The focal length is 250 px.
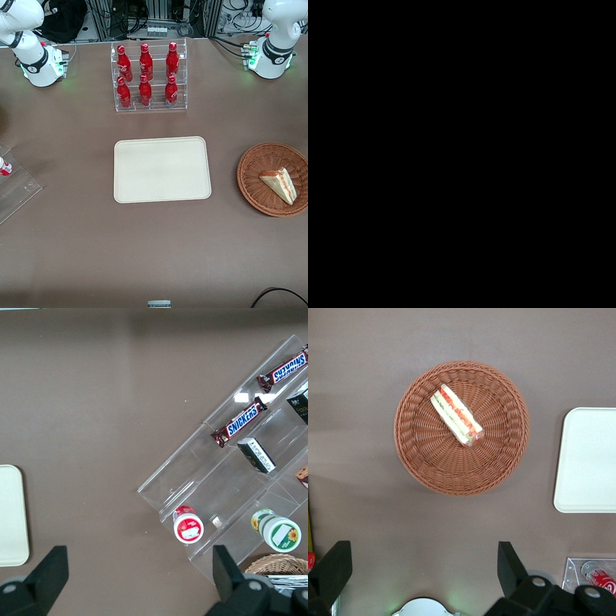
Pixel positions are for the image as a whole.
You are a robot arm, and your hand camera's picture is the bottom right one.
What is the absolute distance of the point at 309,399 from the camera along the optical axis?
0.553 meters

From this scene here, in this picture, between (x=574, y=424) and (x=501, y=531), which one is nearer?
(x=574, y=424)

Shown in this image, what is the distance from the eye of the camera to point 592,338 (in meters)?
0.569

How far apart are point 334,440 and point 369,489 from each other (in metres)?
0.148

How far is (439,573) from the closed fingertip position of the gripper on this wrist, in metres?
0.590

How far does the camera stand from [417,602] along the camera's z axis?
2.215 feet

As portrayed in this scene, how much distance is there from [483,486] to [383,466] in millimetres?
249

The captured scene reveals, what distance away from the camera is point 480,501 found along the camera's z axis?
0.646 meters

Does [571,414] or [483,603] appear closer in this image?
[571,414]

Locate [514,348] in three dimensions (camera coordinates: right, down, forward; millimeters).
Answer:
(115, -251, 562)

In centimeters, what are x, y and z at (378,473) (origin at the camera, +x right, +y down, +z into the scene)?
(-20.9, 2.8, 60.8)

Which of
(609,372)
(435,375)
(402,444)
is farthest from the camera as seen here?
(609,372)

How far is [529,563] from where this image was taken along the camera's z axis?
2.300 feet

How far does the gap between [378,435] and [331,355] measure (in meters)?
0.204

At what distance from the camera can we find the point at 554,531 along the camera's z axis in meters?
0.682

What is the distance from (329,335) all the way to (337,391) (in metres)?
0.117

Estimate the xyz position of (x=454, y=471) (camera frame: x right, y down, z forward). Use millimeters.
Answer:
(-20, 24, 608)

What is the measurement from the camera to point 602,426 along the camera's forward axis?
2.028 feet

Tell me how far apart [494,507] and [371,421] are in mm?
374

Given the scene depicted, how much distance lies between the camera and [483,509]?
2.139 ft

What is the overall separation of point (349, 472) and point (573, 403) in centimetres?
56.5

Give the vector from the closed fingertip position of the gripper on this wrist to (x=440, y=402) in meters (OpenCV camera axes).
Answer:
(-0.022, -0.178, 0.357)

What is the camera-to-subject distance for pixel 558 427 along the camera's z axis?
614 millimetres

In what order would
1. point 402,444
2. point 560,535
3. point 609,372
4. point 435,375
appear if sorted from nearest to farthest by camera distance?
point 435,375 < point 402,444 < point 609,372 < point 560,535

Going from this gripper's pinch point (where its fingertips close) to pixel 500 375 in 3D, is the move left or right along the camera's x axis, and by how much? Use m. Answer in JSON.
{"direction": "right", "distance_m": 0.100}

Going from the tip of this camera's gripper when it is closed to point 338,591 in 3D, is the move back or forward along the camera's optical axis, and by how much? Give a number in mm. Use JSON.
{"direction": "back", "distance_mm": 35}
